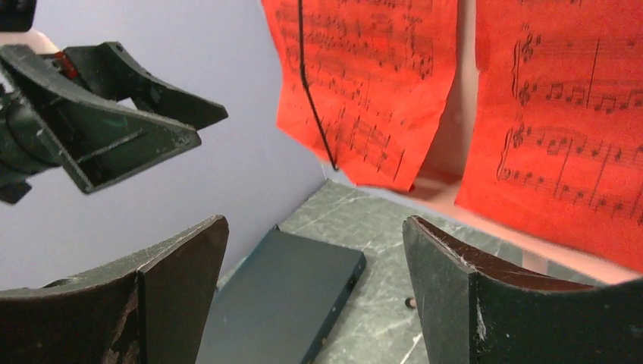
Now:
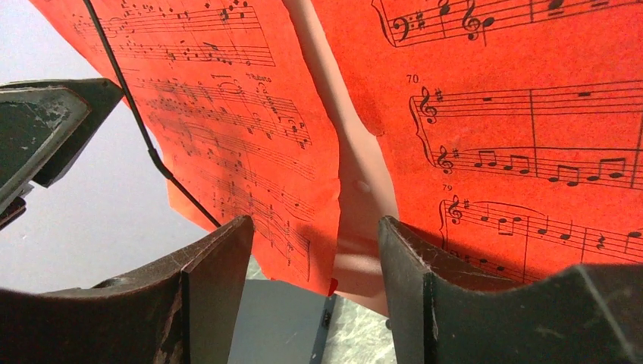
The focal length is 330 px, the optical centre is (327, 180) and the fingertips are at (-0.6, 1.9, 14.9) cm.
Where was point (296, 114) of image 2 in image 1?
[430, 51]
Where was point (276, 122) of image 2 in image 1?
[408, 57]
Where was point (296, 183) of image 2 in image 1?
[405, 107]
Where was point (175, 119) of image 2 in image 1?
[313, 52]
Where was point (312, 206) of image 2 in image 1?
[416, 119]
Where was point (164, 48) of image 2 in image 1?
out of view
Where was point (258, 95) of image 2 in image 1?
[405, 33]
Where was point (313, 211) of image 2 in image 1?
[415, 124]
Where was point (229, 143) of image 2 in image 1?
[355, 75]
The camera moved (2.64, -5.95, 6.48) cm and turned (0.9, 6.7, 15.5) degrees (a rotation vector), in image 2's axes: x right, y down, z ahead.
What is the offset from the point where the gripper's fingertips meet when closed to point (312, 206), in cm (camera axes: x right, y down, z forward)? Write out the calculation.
In image 1: (416, 119)
Lens distortion: small
Corrected for the turn = (416, 119) rotated by (-0.9, -6.7, -15.5) degrees = (358, 110)
Disparity in y = 110 - 206 = -96 px
Pixels from centre = 110 - 180 = -70 px
Depth = (focal length * move down - pixels from centre * move ahead) / disparity = (330 * (-5.95) - (-70) * 6.48) / (-96) = (-1963.5 - (-453.6)) / (-96) = -1509.9 / (-96) = 15.7 cm
Right of the camera = (x - centre x) * depth / focal length = (312 - 327) * 15.7 / 330 = -0.7 cm
Down from the camera = (y - centre y) * depth / focal length = (206 - 180) * 15.7 / 330 = 1.2 cm
From the fingertips = (right, down, depth) - fingertips = (-0.7, 1.2, 15.7) - (-0.6, 1.9, 14.9) = (-0.1, -0.7, 0.8) cm
Is that point where the fingertips would close? maybe
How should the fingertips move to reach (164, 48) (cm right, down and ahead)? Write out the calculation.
In image 1: out of view, so can't triangulate
Depth ≈ 15.5 cm
Right of the camera ≈ -7.8 cm
Down from the camera ≈ -6.3 cm
From the fingertips = (right, down, depth) - fingertips = (-7.8, -6.3, 15.5) - (-0.6, 1.9, 14.9) = (-7.2, -8.2, 0.6) cm
Is that point where the fingertips would close? no
